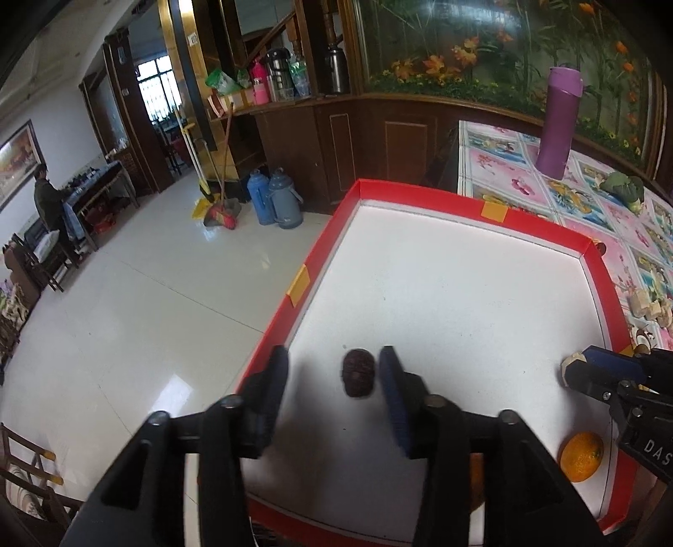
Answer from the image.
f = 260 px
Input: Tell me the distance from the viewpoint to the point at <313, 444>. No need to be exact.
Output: 12 cm.
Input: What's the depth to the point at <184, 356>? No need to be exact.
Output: 108 cm.
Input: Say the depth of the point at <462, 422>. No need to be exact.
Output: 7 cm.
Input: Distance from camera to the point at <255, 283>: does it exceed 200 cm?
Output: No.
